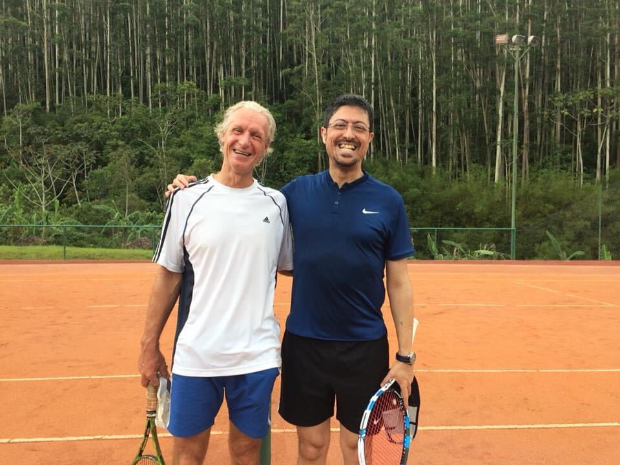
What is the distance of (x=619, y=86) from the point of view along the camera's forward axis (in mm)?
33938

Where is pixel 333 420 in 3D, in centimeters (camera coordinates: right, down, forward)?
(19, 154, 437)

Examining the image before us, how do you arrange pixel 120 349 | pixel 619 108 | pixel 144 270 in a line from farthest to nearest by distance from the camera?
pixel 619 108 → pixel 144 270 → pixel 120 349

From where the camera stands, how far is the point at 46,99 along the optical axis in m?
42.8

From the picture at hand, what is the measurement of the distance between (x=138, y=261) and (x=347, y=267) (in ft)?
58.9

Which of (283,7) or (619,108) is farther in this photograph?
(283,7)

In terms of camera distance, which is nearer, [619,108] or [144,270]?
[144,270]

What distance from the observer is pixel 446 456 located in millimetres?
3705

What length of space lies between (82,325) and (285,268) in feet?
21.2

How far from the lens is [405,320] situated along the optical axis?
105 inches

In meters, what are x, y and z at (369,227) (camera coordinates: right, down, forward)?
(0.28, -0.03, 2.56)

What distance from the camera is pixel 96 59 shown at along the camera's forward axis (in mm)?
45312

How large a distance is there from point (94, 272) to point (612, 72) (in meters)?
40.7

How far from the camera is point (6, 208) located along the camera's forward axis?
81.4 feet

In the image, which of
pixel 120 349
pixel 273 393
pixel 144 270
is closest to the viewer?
pixel 273 393

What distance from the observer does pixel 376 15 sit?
1539 inches

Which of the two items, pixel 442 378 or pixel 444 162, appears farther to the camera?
pixel 444 162

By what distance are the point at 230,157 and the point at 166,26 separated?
4802 cm

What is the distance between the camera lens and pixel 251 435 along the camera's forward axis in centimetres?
243

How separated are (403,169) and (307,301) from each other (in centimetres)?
3116

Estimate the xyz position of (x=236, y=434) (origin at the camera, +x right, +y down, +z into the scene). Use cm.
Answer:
(-34, 94, 248)

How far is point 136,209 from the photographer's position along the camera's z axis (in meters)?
27.4

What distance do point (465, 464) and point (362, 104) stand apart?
252cm
